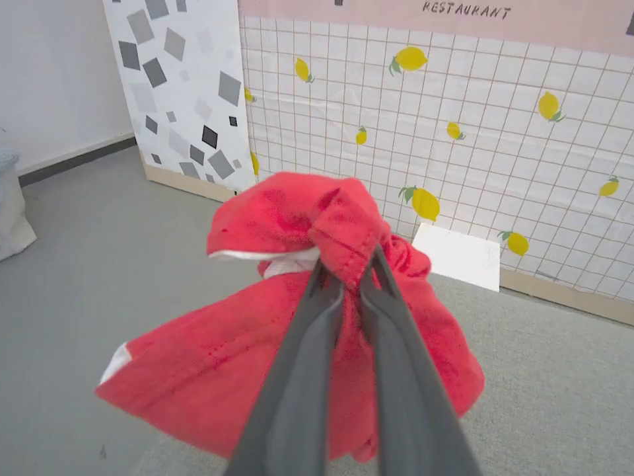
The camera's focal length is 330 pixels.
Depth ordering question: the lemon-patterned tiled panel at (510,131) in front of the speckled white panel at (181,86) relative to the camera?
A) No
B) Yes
B
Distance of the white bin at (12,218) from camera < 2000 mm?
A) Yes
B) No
A
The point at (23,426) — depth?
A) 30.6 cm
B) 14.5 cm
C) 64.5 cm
C
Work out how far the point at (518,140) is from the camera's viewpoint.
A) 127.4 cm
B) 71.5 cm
B
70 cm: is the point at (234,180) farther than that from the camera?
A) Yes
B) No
A
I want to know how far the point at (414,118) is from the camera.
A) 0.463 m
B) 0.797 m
B
